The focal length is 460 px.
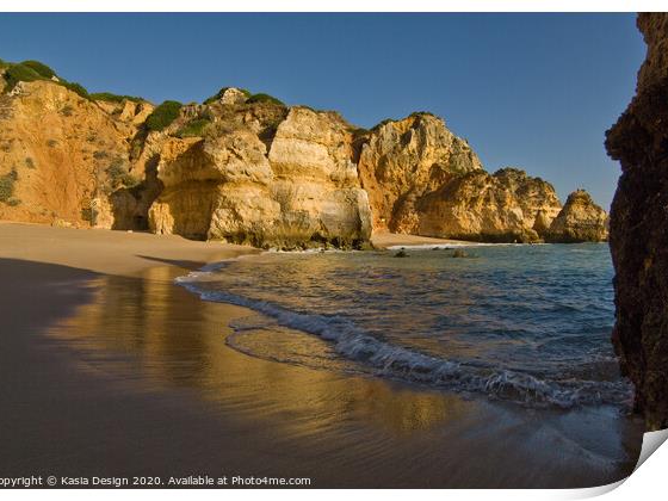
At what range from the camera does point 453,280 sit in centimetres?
948

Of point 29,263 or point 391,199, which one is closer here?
point 29,263

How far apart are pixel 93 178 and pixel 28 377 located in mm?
30920

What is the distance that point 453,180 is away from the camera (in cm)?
4444

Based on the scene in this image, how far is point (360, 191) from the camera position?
27.3 metres

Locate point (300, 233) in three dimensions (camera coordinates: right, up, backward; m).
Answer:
(-1.84, 0.94, -24.94)

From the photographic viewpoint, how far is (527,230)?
141 feet

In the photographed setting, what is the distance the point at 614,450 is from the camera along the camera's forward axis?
2.11 m

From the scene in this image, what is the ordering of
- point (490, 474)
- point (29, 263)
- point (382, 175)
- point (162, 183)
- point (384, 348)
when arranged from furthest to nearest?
point (382, 175)
point (162, 183)
point (29, 263)
point (384, 348)
point (490, 474)

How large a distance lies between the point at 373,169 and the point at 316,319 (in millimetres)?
43657

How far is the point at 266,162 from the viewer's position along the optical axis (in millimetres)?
24476

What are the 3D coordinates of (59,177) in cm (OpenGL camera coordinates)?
(-1669, 446, -2814)

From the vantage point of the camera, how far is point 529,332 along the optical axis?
4709mm

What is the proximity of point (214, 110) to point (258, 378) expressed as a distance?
3470 centimetres

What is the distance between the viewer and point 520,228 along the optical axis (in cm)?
4265

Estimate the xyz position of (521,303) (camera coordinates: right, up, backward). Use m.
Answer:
(2.69, -0.76, -6.50)

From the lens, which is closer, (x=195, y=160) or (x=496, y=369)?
(x=496, y=369)

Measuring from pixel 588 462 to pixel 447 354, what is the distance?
171 cm

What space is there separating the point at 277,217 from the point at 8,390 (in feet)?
72.9

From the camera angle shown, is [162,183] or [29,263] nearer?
[29,263]

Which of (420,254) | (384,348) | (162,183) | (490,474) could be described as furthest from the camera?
(162,183)

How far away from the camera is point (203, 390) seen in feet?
8.92

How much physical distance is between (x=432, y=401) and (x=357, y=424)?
61cm
